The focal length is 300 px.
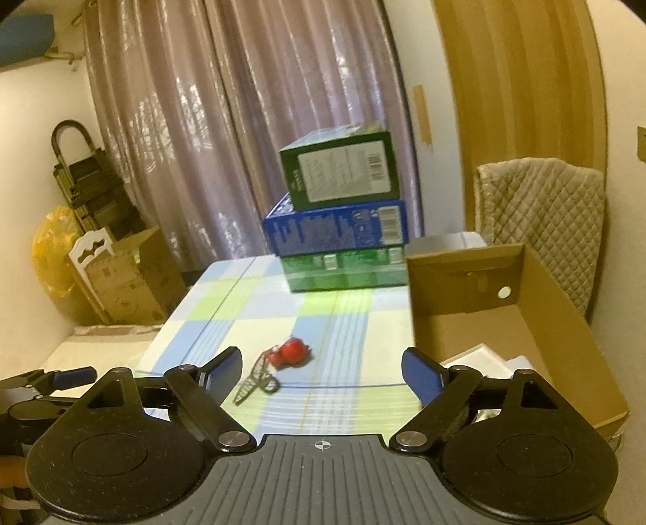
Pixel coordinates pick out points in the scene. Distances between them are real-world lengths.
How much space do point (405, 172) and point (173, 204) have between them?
1.42m

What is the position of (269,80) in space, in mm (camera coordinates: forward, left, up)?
(1286, 271, 1013)

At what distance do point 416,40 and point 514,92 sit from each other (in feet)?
1.33

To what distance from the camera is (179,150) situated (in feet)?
5.05

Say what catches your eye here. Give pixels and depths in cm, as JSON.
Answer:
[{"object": "cardboard box", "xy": [557, 323], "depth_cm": 32.1}]

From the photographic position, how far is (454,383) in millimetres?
81

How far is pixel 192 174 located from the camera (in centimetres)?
161.5

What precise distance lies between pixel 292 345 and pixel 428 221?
1141 mm

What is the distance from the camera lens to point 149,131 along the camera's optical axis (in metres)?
1.47

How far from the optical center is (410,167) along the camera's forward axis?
1433 millimetres

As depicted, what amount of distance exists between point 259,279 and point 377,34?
1.28 meters

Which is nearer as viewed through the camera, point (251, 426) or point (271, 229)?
point (251, 426)

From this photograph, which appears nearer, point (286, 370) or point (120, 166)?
point (286, 370)

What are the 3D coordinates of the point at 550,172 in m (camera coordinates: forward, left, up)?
(0.562, -0.572, 0.269)

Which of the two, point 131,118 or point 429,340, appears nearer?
point 429,340

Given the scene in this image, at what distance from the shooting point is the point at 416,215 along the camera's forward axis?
155.4 cm

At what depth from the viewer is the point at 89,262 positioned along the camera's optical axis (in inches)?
48.34

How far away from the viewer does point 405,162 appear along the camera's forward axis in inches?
56.51
